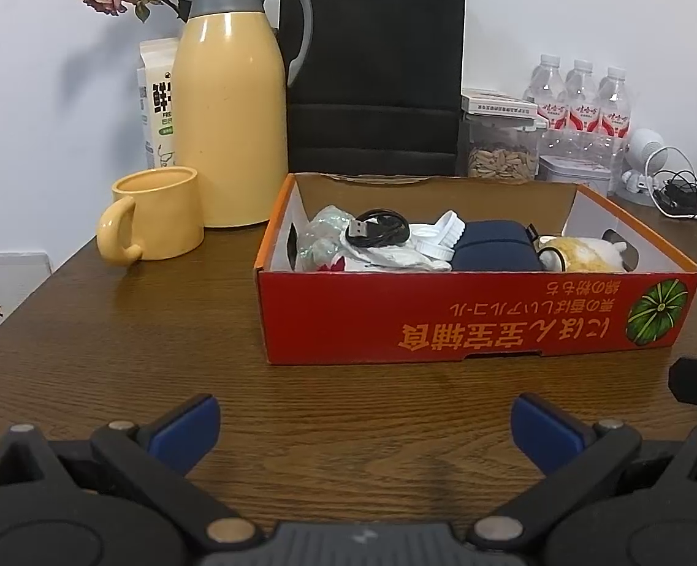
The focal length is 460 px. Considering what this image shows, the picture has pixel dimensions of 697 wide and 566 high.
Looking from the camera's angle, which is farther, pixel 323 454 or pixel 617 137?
pixel 617 137

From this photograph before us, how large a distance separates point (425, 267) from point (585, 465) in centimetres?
25.3

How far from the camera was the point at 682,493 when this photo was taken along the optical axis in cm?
5.6

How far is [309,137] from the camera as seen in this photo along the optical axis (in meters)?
0.627

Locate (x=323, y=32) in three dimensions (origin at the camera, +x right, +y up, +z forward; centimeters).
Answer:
(-3.7, 34.6, 56.5)

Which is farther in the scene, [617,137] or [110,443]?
[617,137]

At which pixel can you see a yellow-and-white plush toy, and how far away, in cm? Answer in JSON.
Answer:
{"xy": [583, 252], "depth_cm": 33.6}

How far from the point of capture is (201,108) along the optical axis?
46.2 cm

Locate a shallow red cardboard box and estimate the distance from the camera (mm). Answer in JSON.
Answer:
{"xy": [469, 321], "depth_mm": 286}

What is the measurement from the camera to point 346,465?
0.752 feet

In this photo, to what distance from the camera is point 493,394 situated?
10.86 inches

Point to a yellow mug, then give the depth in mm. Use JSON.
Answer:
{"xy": [154, 223], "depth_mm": 433}

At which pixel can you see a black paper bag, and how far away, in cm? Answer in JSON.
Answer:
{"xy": [377, 73], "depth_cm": 58.2}

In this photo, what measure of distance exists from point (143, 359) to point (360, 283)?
0.171 m

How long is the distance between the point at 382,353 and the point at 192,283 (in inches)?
8.13

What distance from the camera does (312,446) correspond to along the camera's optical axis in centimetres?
24.2

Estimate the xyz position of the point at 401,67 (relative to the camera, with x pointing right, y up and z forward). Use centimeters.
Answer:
(7.0, 29.6, 57.4)

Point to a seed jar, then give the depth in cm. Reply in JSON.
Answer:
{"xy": [500, 146], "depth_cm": 60.4}

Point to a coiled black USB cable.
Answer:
(379, 230)

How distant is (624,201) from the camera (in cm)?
68.4

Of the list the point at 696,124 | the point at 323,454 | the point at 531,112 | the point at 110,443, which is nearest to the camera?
the point at 110,443

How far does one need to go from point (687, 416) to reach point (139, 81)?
714 mm

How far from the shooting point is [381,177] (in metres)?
0.475
